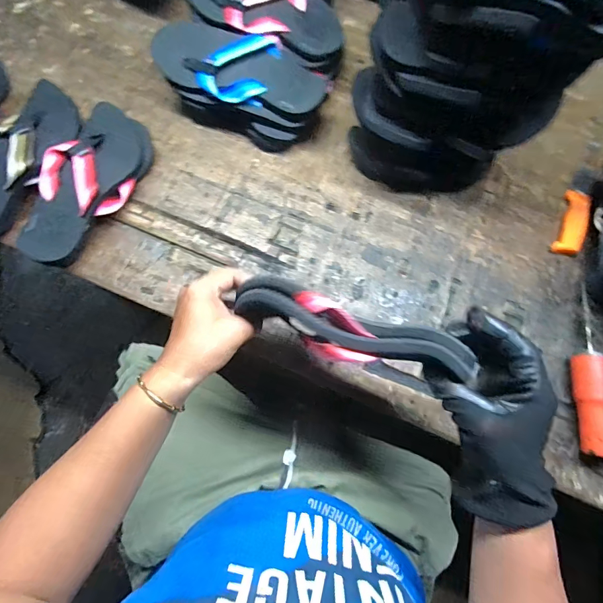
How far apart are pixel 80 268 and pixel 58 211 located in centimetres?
8.1

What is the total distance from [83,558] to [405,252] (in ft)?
1.682

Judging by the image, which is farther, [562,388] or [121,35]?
[121,35]

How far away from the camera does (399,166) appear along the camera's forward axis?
55.8cm

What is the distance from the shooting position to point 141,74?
2.069 feet

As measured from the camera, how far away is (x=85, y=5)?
663 millimetres

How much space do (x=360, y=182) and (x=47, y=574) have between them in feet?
1.916

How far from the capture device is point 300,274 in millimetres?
540

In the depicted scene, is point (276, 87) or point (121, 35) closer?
point (276, 87)

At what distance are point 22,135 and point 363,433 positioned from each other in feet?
2.123

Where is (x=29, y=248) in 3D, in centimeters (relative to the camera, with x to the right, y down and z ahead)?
(-36.3, -7.0, 49.2)

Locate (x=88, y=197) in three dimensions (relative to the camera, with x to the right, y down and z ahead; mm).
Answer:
(-284, -139, 493)

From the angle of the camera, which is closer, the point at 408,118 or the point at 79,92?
the point at 408,118

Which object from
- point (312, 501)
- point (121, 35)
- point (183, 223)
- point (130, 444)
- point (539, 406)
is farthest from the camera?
point (121, 35)

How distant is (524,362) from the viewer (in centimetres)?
28.7

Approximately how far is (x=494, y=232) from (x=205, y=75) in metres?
0.490

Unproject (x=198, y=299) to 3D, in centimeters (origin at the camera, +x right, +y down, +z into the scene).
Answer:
(-10.4, -0.2, 37.0)

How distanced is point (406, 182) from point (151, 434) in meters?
0.491

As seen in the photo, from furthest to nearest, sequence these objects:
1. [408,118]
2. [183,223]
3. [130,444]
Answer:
1. [183,223]
2. [408,118]
3. [130,444]

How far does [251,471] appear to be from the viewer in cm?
49.8

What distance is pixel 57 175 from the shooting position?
1.677 feet

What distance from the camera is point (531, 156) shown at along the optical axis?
59.7 centimetres

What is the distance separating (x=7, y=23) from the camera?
2.082 ft
